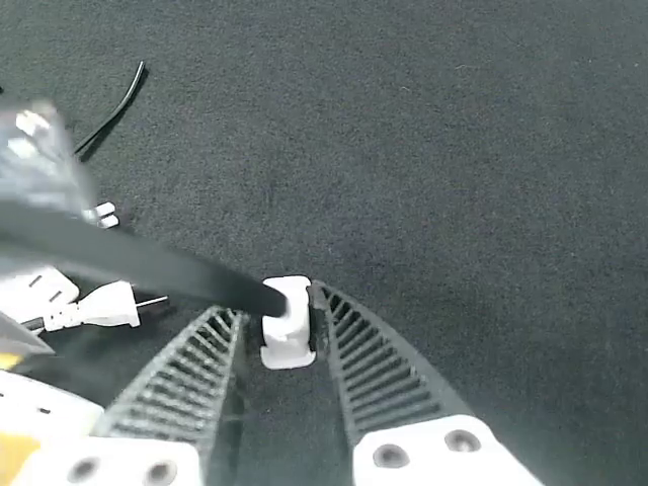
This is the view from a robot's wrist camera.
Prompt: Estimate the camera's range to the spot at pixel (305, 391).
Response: Roughly 8.0 inches

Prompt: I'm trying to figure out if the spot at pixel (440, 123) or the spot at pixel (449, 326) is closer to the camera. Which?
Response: The spot at pixel (449, 326)

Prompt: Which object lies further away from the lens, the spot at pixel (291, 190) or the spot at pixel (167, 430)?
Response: The spot at pixel (291, 190)

